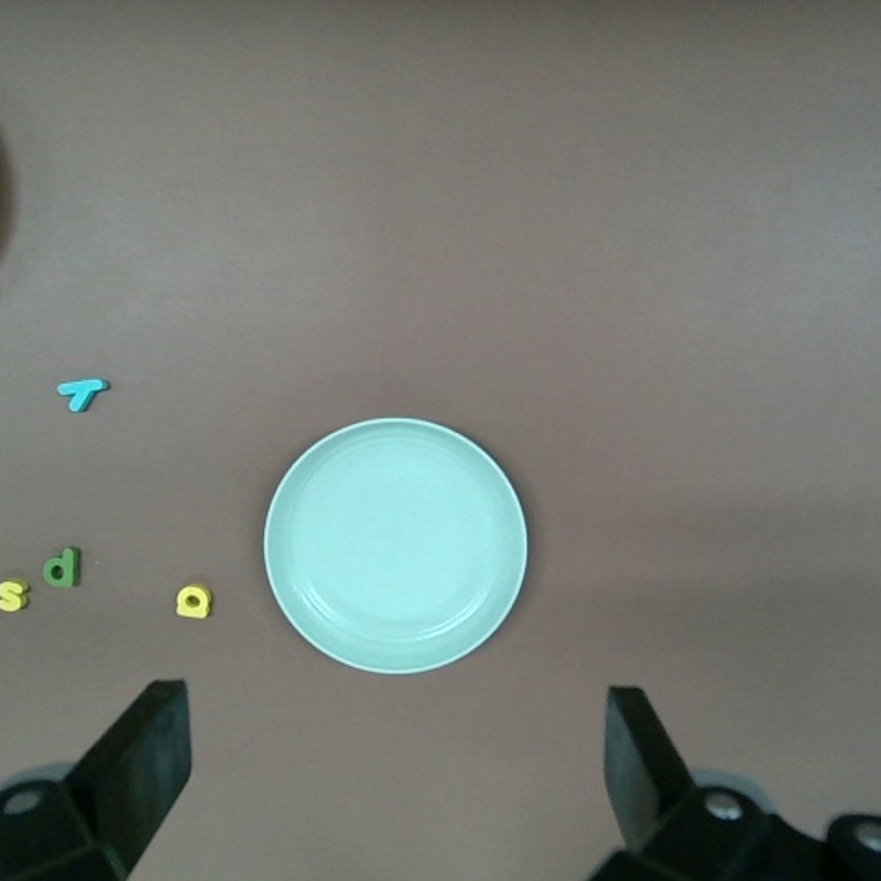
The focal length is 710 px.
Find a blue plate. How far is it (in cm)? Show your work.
Location: (395, 542)
Opposite edges: (265, 546), (525, 546)
Span in pixels = 525 - 265 = 260 px
Real span ≈ 19.7 cm
Depth = focal length × real span / span in pixels = 710 × 19.7 / 260 = 53.8 cm
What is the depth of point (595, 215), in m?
0.530
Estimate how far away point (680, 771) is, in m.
0.116
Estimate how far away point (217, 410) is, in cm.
55.0
